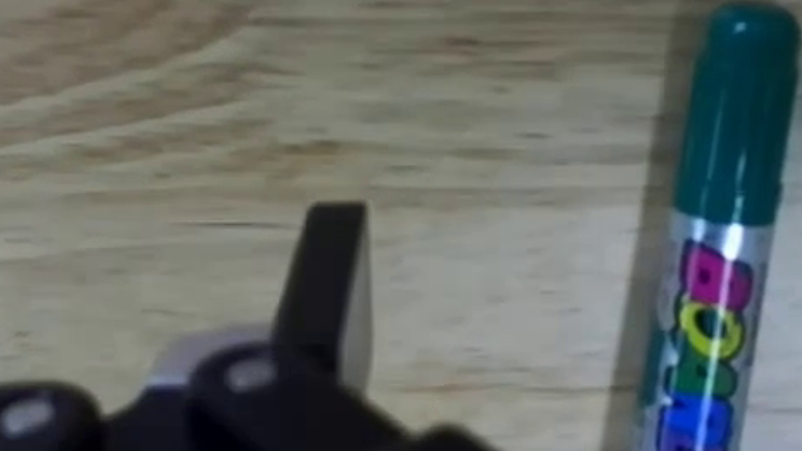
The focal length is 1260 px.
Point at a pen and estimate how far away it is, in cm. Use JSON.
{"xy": [727, 185], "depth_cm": 19.7}
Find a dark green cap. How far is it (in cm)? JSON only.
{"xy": [751, 47], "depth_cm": 19.5}
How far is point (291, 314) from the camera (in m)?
0.129
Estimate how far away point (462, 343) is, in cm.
22.3
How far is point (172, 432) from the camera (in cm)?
11.4
